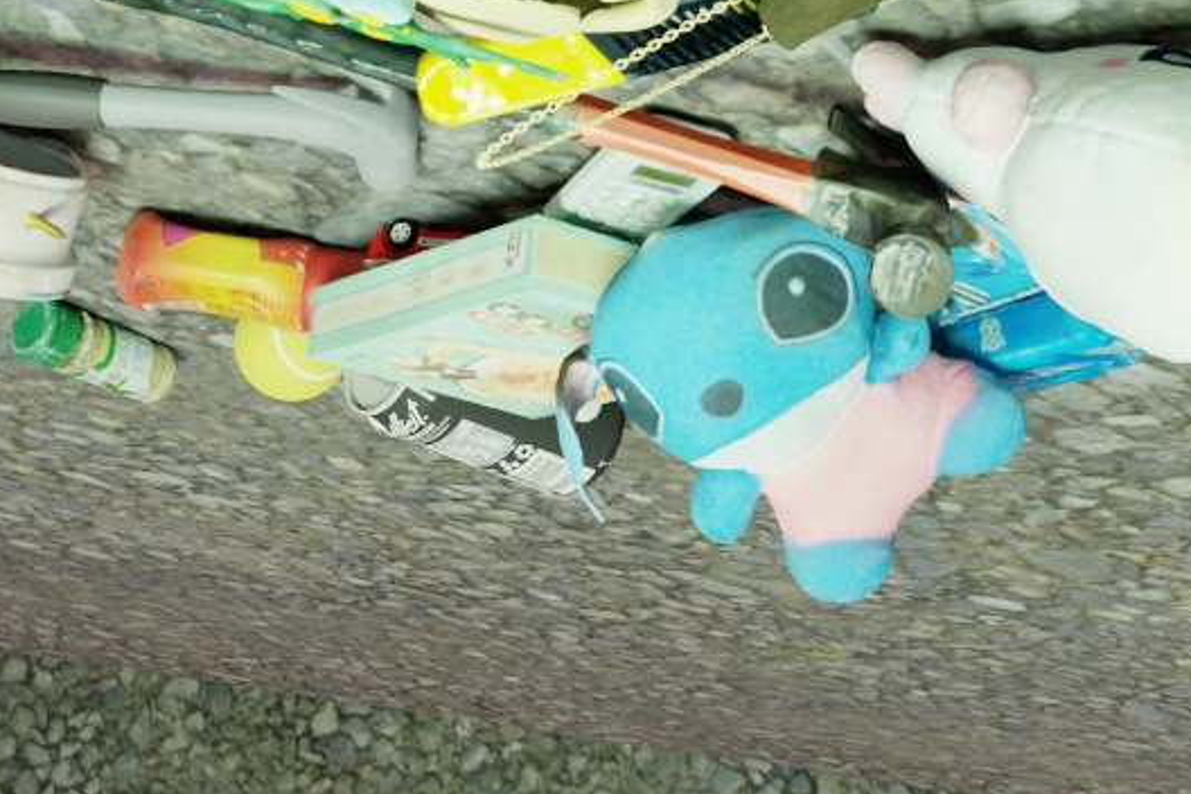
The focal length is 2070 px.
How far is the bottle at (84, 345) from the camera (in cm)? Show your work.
Endpoints: (15, 318), (173, 381)
Physical size ≈ 10.7 cm
Size in pixels = √((173 − 15)² + (381 − 318)²) = 170 px
Depth = focal length × physical size ÷ size in pixels = 2070 × 10.7 ÷ 170 = 130.3 cm
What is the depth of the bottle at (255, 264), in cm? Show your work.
Endpoints: (127, 224), (364, 267)
Physical size ≈ 12.6 cm
Size in pixels = √((364 − 127)² + (267 − 224)²) = 241 px
Depth = focal length × physical size ÷ size in pixels = 2070 × 12.6 ÷ 241 = 108.2 cm
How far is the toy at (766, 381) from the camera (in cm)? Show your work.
Endpoints: (608, 285), (892, 559)
Physical size ≈ 16.7 cm
Size in pixels = √((892 − 608)² + (559 − 285)²) = 395 px
Depth = focal length × physical size ÷ size in pixels = 2070 × 16.7 ÷ 395 = 87.5 cm
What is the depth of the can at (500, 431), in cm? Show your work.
Endpoints: (340, 394), (624, 427)
Physical size ≈ 15.8 cm
Size in pixels = √((624 − 340)² + (427 − 394)²) = 286 px
Depth = focal length × physical size ÷ size in pixels = 2070 × 15.8 ÷ 286 = 114.4 cm
